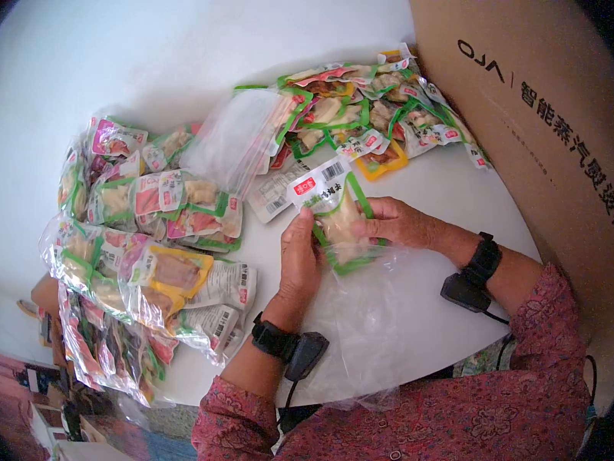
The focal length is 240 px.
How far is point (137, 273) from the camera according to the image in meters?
0.29

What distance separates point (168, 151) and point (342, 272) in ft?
1.36

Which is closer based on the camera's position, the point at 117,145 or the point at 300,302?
the point at 300,302

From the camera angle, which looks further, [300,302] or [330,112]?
[330,112]

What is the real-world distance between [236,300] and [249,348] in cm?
7.5

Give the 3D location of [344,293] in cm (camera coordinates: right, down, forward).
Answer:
(4.7, 8.0, 29.0)

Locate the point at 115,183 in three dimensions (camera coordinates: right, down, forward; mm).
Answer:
(-382, -95, 351)

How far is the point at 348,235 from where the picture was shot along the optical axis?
0.954ft

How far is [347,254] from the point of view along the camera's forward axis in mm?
297

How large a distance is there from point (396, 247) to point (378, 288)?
0.06 meters

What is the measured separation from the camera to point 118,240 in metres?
0.32

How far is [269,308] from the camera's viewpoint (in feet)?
0.93

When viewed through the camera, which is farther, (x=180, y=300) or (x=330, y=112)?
(x=330, y=112)

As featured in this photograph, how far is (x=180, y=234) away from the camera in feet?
1.17

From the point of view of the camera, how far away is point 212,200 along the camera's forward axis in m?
0.38

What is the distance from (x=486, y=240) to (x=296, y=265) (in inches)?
9.59

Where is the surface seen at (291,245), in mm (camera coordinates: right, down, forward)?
(-18, 17, 279)

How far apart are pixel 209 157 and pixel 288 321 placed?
304 millimetres

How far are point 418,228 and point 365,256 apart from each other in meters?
0.08

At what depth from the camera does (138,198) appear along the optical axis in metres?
0.32

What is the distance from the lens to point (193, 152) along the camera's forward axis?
387 mm
